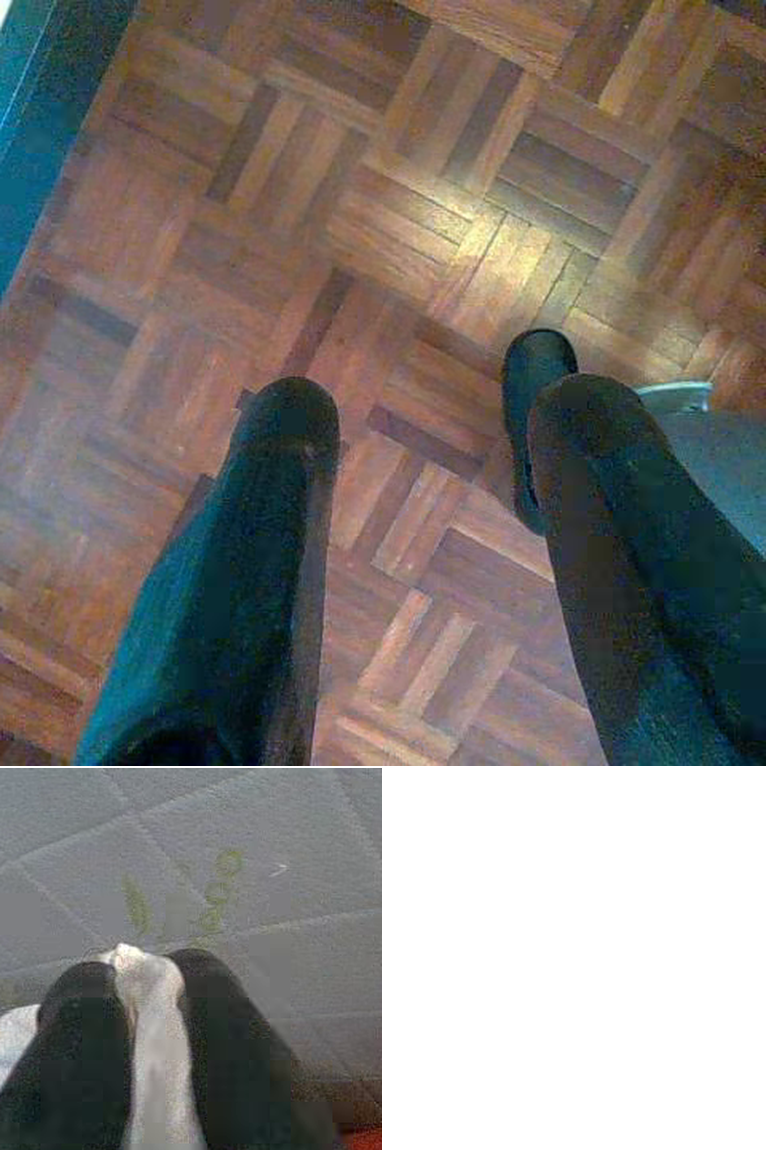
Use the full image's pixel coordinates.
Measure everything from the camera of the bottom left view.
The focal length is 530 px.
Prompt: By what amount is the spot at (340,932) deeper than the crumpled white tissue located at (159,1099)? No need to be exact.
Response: 26 cm

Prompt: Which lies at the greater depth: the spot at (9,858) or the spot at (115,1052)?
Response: the spot at (9,858)

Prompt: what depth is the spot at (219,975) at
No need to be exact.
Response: 8 cm

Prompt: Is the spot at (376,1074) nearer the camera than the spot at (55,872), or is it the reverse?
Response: the spot at (55,872)

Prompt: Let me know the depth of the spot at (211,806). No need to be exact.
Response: 26 cm

